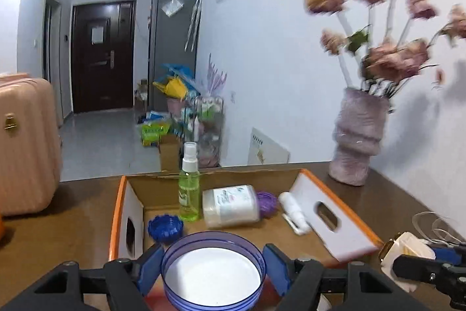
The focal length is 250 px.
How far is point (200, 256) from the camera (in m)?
0.150
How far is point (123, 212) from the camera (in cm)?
30.6
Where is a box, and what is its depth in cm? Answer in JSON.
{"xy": [169, 143], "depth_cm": 211.8}
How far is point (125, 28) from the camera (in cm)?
352.8
